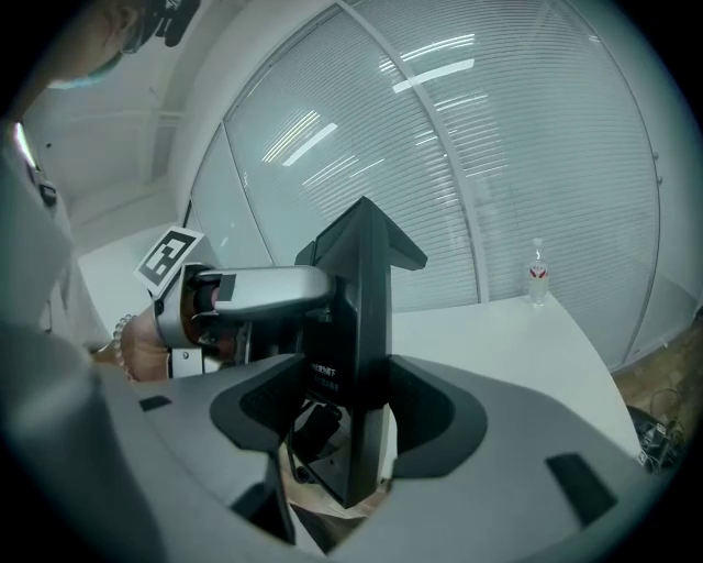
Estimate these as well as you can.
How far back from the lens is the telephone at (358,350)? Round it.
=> 10 centimeters
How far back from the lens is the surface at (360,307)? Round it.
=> 10 centimeters
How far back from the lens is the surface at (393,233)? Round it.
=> 14 centimeters
